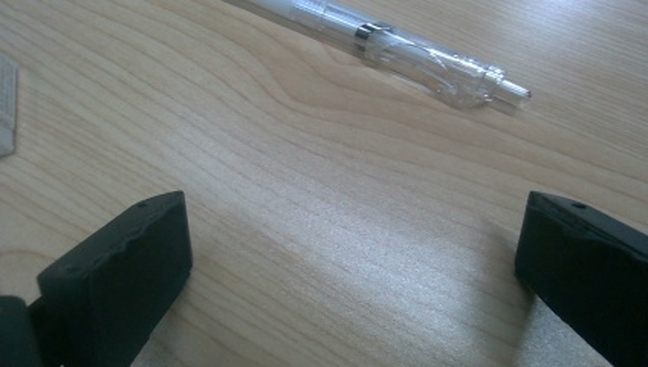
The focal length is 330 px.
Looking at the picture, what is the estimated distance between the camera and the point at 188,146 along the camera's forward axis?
0.115 meters

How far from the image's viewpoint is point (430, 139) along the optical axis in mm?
116

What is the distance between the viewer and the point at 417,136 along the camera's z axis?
0.116 meters

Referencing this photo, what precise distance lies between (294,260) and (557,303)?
65 millimetres

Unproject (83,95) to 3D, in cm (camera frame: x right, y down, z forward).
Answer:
(-9.1, -3.3, 12.5)

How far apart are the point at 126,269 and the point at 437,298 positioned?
0.255ft

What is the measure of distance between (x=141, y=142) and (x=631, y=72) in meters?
0.186

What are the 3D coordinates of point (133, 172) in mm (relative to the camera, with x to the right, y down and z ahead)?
(-63, -4, 110)

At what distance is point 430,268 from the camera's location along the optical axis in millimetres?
97

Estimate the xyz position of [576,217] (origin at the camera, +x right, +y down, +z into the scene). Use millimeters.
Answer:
(52, 7, 68)

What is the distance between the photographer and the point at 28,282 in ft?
0.307

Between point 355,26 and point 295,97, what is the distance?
0.121 feet

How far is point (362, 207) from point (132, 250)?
0.213ft

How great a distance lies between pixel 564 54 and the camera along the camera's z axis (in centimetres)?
13.3

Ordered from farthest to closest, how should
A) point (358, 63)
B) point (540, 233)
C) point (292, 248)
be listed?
1. point (358, 63)
2. point (292, 248)
3. point (540, 233)

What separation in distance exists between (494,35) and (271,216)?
11.9 centimetres

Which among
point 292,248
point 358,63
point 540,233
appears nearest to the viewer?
point 540,233

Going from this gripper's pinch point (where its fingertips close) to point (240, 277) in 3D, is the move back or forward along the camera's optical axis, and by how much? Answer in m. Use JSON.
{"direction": "back", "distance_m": 0.018}

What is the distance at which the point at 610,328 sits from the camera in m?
0.062

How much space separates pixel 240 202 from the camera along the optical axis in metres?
0.105

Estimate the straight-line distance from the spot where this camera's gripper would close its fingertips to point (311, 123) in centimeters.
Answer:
3.2

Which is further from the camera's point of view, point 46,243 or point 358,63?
point 358,63

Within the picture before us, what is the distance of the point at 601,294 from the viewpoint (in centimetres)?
6.3

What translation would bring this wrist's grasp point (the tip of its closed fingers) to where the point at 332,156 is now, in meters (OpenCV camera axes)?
(-0.006, -0.015, 0.000)

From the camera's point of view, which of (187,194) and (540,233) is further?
(187,194)

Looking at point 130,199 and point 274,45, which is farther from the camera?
point 274,45

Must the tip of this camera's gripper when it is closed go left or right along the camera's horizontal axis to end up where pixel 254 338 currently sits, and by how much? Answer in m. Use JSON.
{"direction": "left", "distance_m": 0.027}
